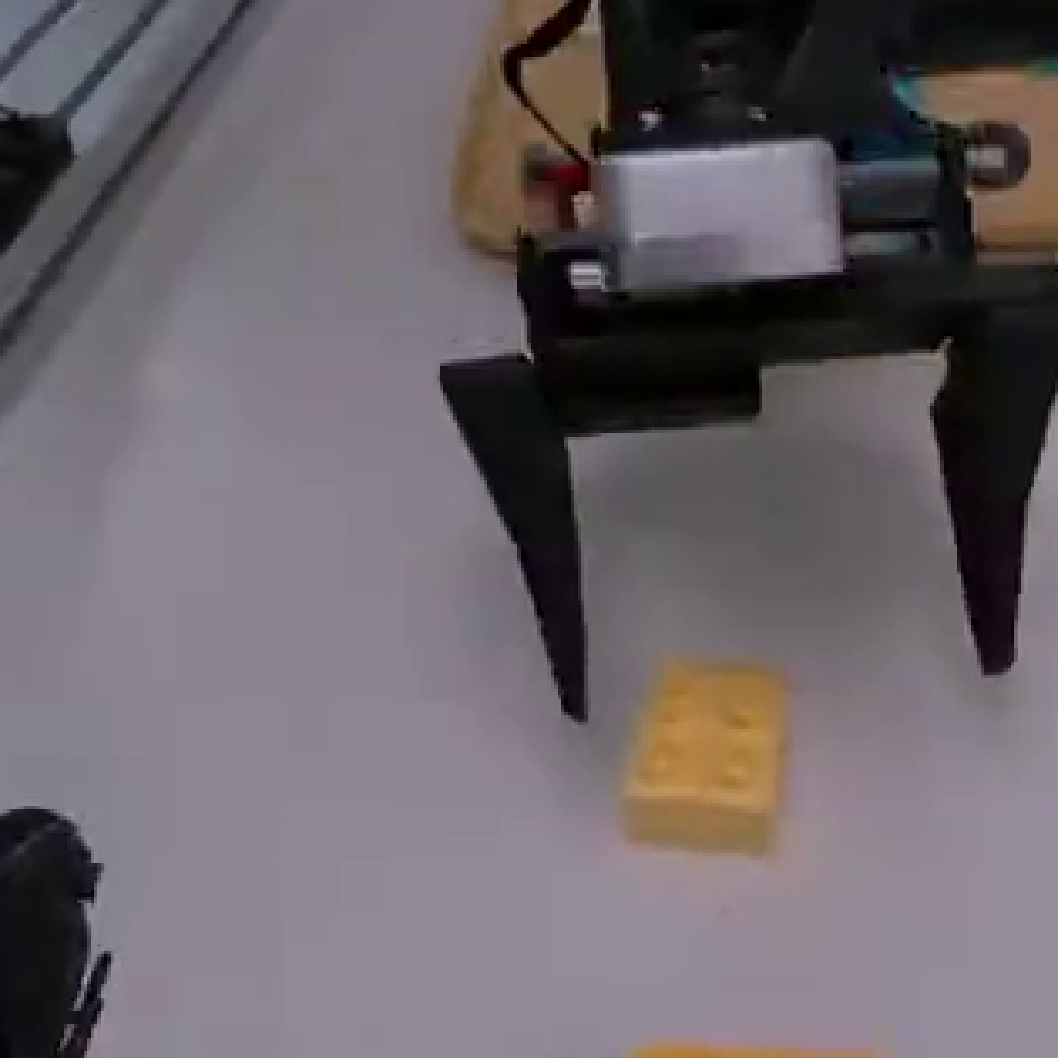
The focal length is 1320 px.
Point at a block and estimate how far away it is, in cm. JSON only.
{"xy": [703, 767], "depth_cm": 28.8}
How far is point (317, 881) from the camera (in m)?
0.287
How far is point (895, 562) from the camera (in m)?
0.356
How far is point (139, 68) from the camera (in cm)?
50.8
